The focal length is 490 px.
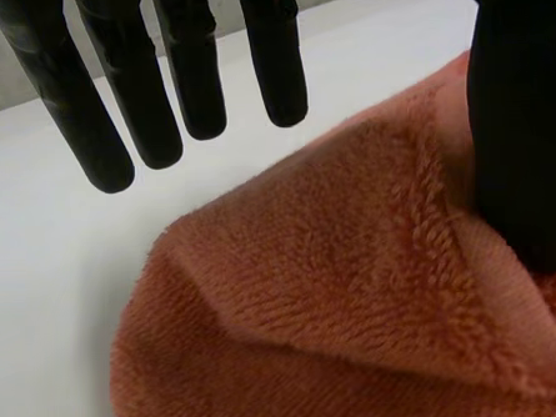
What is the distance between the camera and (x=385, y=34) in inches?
16.28

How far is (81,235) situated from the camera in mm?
241

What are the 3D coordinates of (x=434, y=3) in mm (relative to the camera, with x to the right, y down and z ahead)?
(146, -192, 469)

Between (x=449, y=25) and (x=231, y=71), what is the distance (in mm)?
183

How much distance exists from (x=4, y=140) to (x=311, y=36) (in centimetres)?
30.0

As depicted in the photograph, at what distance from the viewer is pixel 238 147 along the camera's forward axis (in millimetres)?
283

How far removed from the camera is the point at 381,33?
0.42 m

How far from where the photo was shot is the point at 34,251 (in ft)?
0.78

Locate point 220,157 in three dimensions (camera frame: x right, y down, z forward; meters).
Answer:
(-0.033, -0.028, 0.279)

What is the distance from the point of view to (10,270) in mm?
227

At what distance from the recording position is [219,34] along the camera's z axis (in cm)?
61.6

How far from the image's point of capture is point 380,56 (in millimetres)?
361

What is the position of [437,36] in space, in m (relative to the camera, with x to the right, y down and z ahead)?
(0.118, -0.126, 0.368)

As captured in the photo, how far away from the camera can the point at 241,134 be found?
0.30 metres
